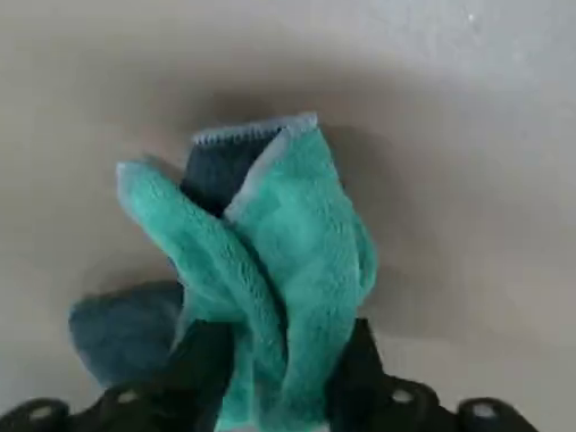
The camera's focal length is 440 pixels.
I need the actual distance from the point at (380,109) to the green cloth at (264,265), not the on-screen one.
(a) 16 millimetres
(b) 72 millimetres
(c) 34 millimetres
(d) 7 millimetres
b
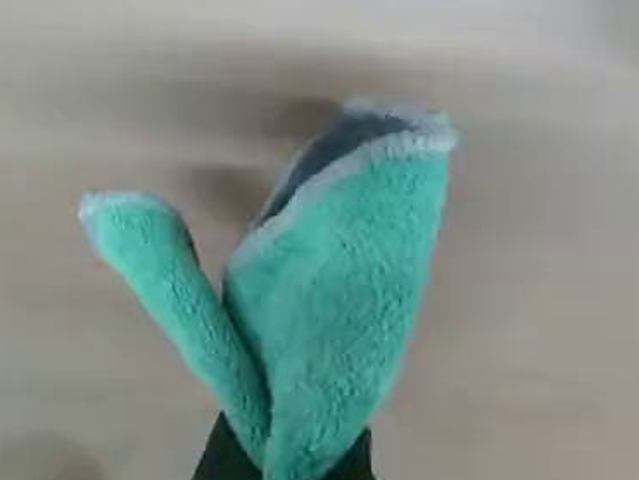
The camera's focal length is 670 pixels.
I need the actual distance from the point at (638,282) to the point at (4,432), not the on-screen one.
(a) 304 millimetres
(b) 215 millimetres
a
